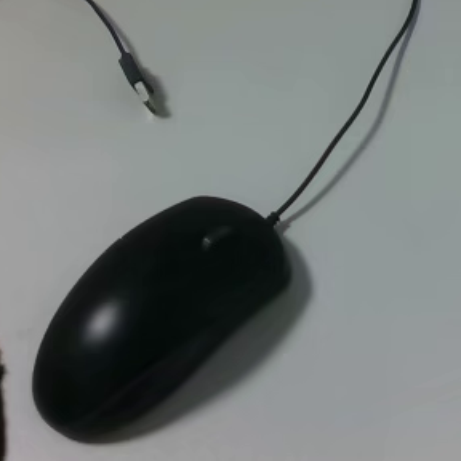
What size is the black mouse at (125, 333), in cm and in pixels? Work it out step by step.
Actual span ≈ 11.1 cm
Endpoints: (40, 412), (255, 213)
Span in the image = sqrt((255 - 40)^2 + (412 - 213)^2) = 293 px
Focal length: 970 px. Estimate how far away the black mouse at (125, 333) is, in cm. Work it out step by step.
Distance from the camera = focal length * actual span / span in the image = 970 * 11.1 / 293 = 36.7 cm
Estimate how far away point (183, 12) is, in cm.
52.0
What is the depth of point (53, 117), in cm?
47.8
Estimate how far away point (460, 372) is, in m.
0.39
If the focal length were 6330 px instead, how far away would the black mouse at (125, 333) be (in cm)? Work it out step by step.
Distance from the camera = focal length * actual span / span in the image = 6330 * 11.1 / 293 = 239.8 cm
